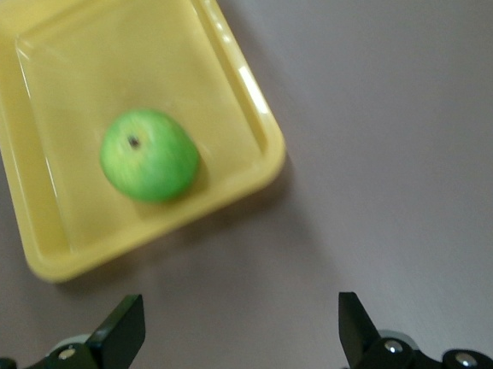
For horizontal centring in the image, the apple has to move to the right.
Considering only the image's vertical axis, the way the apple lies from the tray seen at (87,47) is down.
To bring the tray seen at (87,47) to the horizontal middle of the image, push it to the right.
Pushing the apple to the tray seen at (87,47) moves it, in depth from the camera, farther
